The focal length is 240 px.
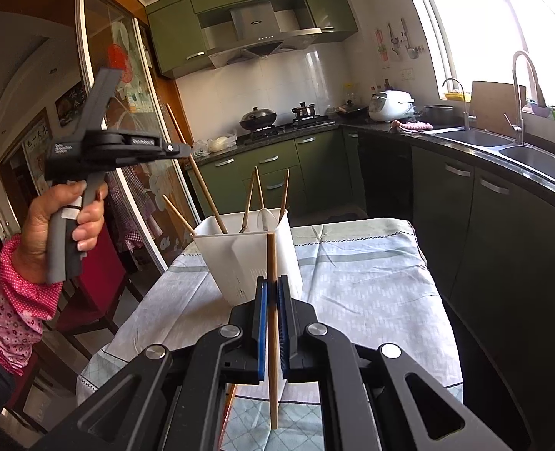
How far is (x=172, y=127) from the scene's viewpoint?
1.649 m

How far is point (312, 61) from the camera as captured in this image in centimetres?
193.0

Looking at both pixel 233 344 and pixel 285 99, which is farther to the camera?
pixel 285 99

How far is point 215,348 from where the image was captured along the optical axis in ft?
0.211

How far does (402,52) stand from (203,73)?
1772 mm

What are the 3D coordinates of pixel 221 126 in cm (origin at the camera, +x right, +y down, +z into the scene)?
(-53.2, -96.3, 211.0)

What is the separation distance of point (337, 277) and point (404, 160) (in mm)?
919

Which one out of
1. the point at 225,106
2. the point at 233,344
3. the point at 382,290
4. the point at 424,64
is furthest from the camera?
the point at 225,106

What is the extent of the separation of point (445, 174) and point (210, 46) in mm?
2205

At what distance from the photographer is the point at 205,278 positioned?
0.508 meters

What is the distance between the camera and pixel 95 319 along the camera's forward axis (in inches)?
33.80

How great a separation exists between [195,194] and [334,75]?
1792mm

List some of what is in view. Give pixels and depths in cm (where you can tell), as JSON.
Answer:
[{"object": "clothed table", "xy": [366, 282], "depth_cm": 38.0}, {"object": "white utensil holder", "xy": [249, 261], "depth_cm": 32.8}, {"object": "lighter chopstick", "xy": [273, 320]}, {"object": "red chair", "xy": [92, 277], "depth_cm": 88.6}]

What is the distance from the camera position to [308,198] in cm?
198.3

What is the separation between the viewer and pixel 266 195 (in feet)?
6.314

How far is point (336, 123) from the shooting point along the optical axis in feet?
5.728

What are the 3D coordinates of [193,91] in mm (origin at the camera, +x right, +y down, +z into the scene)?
(-799, -1304, 1932)

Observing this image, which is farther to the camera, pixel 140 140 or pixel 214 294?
pixel 214 294
